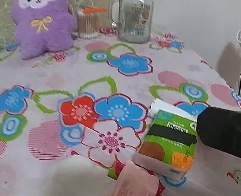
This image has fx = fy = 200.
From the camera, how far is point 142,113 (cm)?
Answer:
Maybe 25.9cm.
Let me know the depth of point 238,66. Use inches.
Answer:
Depth: 30.4in.
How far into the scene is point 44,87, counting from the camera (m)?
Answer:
I'd say 0.307m.
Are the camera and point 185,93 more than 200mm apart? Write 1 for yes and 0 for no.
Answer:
1
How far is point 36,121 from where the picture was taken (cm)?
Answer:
It's about 24.1cm away.
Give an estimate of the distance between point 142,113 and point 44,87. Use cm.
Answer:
Just about 16.5cm.
